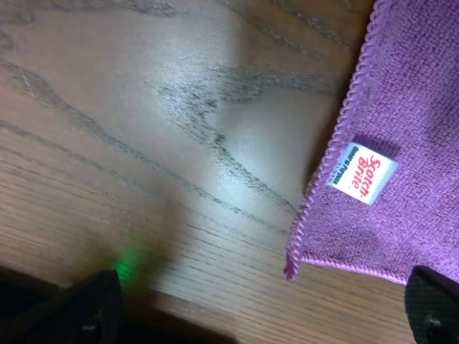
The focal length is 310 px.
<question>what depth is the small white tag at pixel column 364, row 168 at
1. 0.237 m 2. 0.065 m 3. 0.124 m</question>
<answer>3</answer>
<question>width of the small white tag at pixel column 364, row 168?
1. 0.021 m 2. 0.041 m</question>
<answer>1</answer>
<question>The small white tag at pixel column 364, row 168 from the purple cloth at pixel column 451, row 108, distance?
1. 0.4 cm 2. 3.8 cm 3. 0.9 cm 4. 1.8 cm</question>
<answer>2</answer>
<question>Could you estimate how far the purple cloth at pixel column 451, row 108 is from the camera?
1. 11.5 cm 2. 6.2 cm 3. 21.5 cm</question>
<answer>1</answer>
